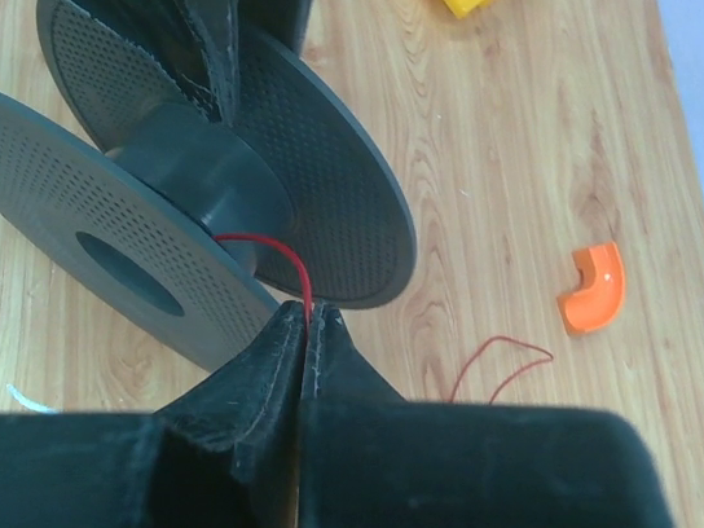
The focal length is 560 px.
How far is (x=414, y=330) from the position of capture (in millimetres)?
395

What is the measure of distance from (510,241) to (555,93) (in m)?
0.16

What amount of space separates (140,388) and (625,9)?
592mm

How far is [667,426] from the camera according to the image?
18.90 inches

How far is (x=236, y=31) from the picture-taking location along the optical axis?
0.443 ft

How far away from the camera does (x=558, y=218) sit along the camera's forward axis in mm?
477

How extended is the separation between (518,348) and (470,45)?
25.7cm

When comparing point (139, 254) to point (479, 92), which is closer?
point (139, 254)

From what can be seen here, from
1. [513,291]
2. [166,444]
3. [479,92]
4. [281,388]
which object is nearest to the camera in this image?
[166,444]

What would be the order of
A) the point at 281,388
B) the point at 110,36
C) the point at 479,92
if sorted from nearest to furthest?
the point at 281,388 → the point at 110,36 → the point at 479,92

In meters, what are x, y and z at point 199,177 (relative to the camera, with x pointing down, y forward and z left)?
(-0.030, 0.192, 0.053)

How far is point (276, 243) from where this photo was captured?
21.0cm

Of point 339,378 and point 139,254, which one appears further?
point 139,254

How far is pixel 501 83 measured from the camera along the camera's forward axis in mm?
483

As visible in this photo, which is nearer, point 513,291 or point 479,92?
point 513,291

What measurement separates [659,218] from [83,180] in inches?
20.74

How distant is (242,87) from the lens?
17.7 centimetres

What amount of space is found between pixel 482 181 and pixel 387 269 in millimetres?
270

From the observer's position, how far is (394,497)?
0.102 ft

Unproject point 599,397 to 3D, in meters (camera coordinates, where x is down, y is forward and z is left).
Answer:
(0.107, 0.454, -0.198)

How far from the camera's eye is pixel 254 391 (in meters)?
0.09

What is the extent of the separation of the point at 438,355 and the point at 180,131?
0.26m

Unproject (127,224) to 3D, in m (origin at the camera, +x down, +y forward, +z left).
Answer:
(-0.012, 0.167, 0.069)
